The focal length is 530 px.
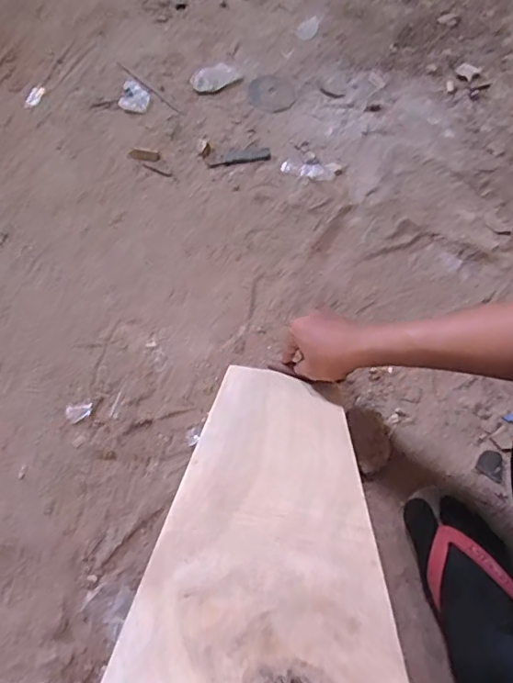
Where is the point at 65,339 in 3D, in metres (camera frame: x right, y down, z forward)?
(-0.253, -0.003, 0.705)

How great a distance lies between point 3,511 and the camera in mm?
619

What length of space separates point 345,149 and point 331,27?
0.326 metres

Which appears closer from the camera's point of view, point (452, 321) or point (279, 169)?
point (452, 321)

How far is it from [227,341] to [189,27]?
65.5cm

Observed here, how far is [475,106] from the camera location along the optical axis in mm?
917

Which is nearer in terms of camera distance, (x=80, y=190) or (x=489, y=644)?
(x=489, y=644)

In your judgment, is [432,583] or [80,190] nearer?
[432,583]

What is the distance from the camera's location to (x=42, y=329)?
709 millimetres

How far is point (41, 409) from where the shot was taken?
66.6cm

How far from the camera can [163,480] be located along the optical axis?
638 millimetres

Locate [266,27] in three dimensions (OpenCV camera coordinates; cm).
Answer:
(1.8, -58.9, 99.5)

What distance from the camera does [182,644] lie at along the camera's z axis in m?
0.248

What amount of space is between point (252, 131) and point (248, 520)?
71.2 centimetres

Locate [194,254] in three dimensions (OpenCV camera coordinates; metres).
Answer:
(-0.090, -0.126, 0.773)

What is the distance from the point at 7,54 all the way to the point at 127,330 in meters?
0.609

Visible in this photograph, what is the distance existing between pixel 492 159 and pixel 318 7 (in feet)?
1.540

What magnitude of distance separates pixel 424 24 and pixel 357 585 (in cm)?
108.5

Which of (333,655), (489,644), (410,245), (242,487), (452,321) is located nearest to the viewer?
(333,655)

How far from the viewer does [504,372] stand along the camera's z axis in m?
0.432

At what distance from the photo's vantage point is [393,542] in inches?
24.25

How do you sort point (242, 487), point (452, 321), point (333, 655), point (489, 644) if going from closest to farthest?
point (333, 655)
point (242, 487)
point (452, 321)
point (489, 644)

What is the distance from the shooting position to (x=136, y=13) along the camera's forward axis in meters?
1.003
